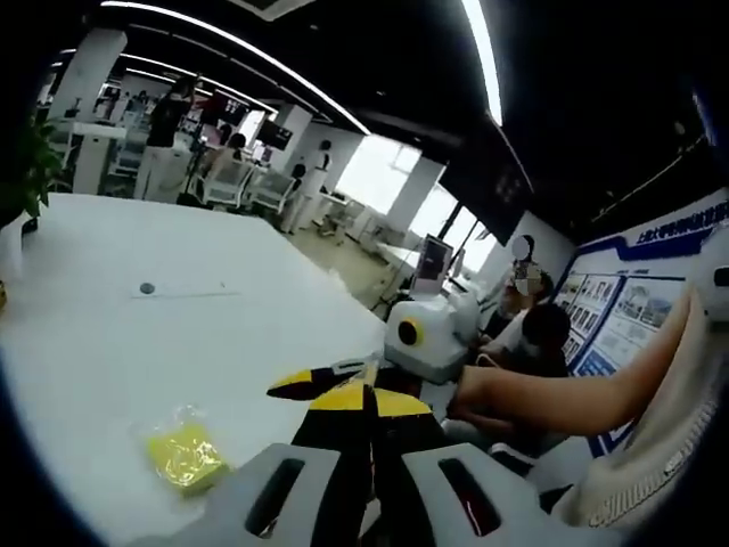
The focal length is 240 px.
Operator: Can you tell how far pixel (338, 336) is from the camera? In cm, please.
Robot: 63.7cm
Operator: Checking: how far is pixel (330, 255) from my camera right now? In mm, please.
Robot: 3886mm
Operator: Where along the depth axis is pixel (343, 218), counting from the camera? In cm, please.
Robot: 482.4cm
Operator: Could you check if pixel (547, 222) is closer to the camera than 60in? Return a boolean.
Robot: false
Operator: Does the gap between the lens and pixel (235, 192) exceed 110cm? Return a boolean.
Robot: true
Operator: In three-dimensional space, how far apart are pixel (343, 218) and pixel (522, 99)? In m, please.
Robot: 3.893m
